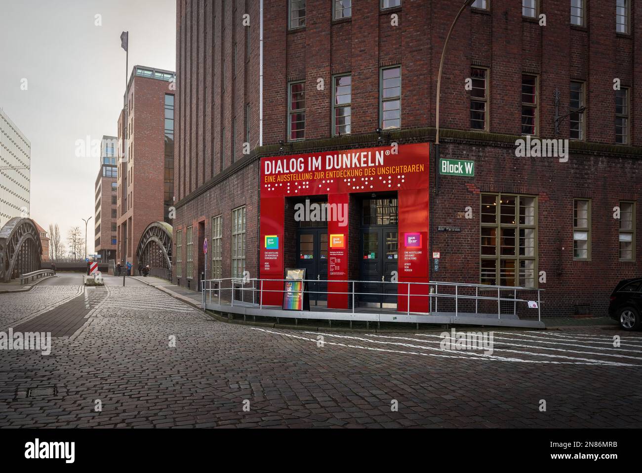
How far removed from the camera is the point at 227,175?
927 inches

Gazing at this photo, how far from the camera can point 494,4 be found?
17.2 metres

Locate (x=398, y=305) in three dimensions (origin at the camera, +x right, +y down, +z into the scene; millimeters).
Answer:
(2604, 2313, 16656)

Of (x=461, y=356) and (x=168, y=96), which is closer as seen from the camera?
(x=461, y=356)

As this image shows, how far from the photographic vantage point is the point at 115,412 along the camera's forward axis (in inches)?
226

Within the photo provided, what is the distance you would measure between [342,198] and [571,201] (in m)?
8.25

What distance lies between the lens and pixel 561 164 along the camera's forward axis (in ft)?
58.2

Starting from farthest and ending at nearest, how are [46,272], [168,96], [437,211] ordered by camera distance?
[168,96] → [46,272] → [437,211]

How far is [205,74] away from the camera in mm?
30000

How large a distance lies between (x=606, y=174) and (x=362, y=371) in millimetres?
14811

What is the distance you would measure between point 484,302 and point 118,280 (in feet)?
131

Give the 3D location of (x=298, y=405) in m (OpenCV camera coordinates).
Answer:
(-0.29, 2.09, 6.14)

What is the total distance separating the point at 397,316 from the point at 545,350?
4.29 metres

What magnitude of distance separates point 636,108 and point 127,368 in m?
20.0

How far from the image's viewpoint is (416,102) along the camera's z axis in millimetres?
16672

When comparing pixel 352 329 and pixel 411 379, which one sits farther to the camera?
pixel 352 329

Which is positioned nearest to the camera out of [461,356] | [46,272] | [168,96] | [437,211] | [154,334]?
[461,356]

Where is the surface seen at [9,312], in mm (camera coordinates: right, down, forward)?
(-10992, 2667, 17453)

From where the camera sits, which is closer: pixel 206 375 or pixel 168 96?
pixel 206 375

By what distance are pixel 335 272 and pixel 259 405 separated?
38.0 feet

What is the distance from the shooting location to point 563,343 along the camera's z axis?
1191 cm

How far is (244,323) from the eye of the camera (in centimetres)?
1540

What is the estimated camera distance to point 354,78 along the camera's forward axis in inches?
702
